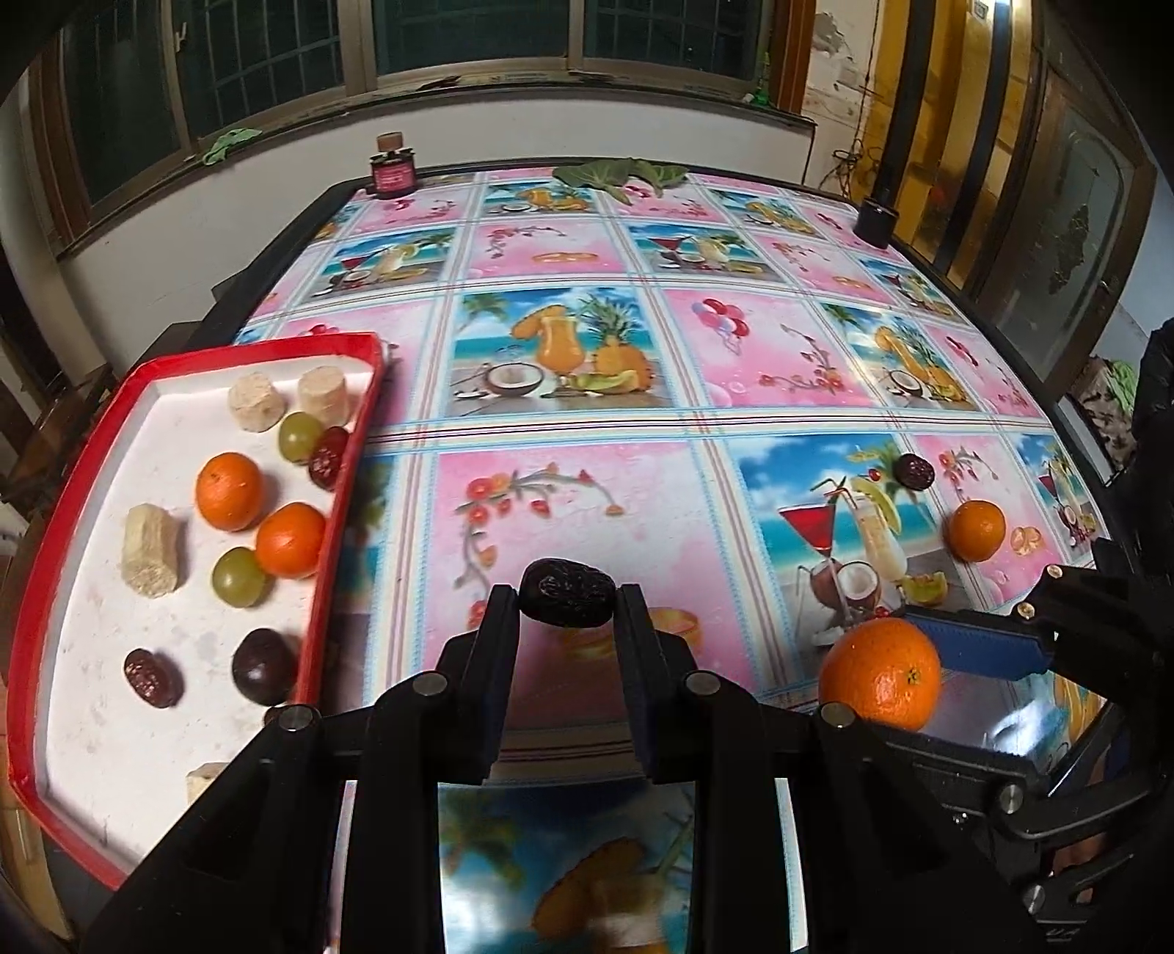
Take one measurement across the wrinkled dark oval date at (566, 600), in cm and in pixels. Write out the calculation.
Actual span: about 1.9 cm
Endpoints: (560, 627), (576, 562)
Span in pixels = sqrt((576 - 560)^2 + (627 - 562)^2) = 67 px
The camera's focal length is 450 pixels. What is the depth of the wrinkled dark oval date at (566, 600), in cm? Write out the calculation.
Distance = focal length * actual span / span in pixels = 450 * 1.9 / 67 = 12.8 cm
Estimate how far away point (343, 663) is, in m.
0.15
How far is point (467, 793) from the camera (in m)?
0.12
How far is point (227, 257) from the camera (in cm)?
105.5
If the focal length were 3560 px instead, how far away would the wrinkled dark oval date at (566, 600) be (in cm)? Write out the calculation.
Distance = focal length * actual span / span in pixels = 3560 * 1.9 / 67 = 101.0 cm
